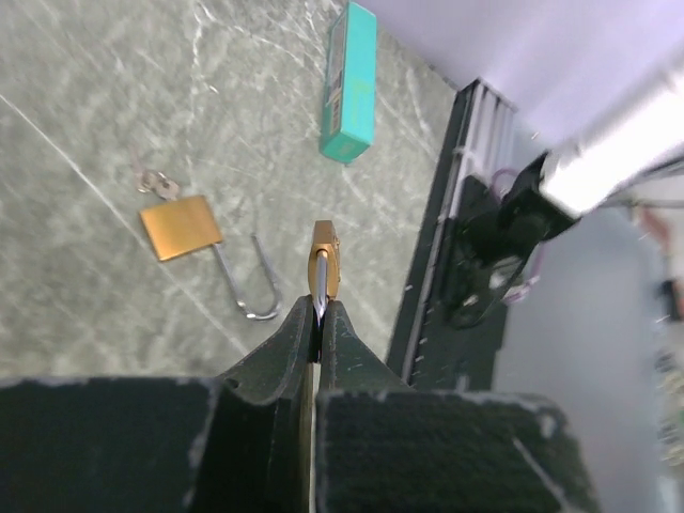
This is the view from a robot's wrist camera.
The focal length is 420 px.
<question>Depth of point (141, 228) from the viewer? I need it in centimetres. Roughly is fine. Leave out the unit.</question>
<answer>35</answer>
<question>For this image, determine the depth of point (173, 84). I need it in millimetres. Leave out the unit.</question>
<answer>397</answer>
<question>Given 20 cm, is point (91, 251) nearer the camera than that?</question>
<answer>no</answer>
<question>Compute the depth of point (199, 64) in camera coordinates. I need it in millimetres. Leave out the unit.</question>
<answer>418</answer>
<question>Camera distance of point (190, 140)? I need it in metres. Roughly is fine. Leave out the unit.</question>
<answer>0.39</answer>
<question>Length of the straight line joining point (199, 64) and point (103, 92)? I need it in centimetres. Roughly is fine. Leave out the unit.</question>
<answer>10</answer>
